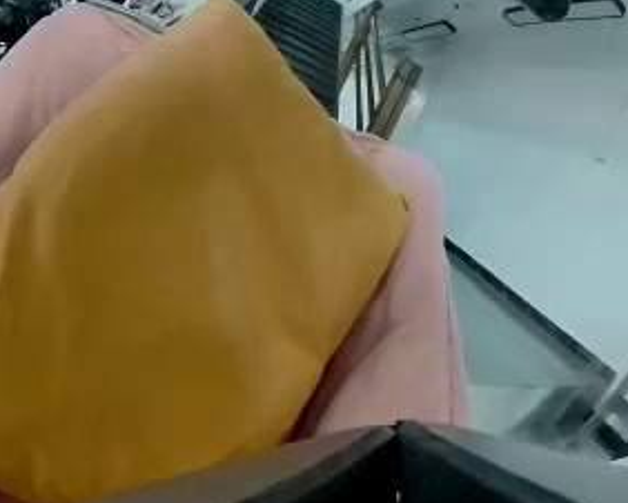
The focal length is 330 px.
Question: Which is farther away in this picture, the spot at (339, 74) or the spot at (466, 237)? Answer in a sentence.
Answer: That's the spot at (339, 74).

Question: The spot at (566, 241) and the spot at (397, 234): which one is nearer to the camera? Answer in a sentence.
Answer: The spot at (397, 234) is in front.

Question: How long would a straight line from the spot at (397, 234) to the spot at (466, 237) be? Roughly is fine. Answer in a sentence.
Answer: It's about 2.9 metres.

Question: Is the spot at (350, 268) or is the spot at (548, 346) the farther one from the camera? Answer in a sentence.
Answer: The spot at (548, 346) is more distant.

Question: i need the depth for the spot at (448, 74)
Roughly is fine. Tell me briefly.
Answer: Roughly 4.0 metres.

